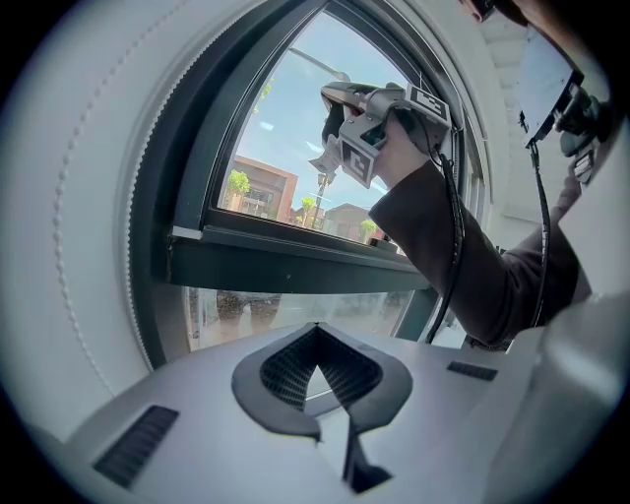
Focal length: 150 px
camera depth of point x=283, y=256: 21.3 cm
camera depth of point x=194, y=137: 11.3 cm
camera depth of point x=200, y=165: 12.6 cm
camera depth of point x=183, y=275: 15.3 cm
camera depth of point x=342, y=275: 28.0 cm
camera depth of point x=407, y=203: 15.1 cm
